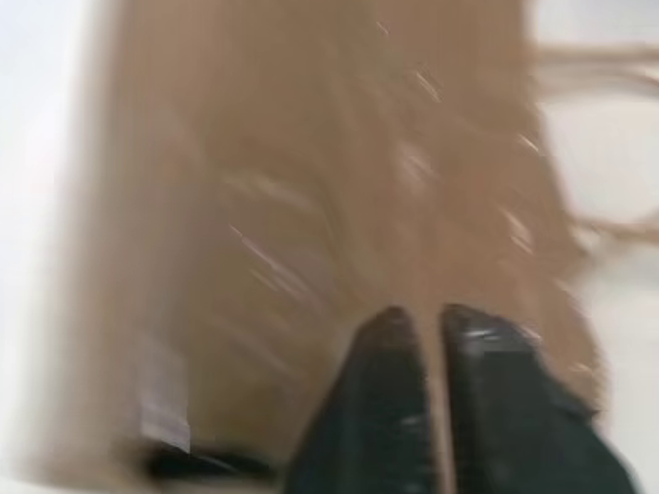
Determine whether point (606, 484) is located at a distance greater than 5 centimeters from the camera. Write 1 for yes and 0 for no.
1

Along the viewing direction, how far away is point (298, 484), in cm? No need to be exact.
7 centimeters or so.

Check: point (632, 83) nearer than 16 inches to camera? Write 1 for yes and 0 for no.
1

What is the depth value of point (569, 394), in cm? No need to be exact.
It's about 7 centimeters away.

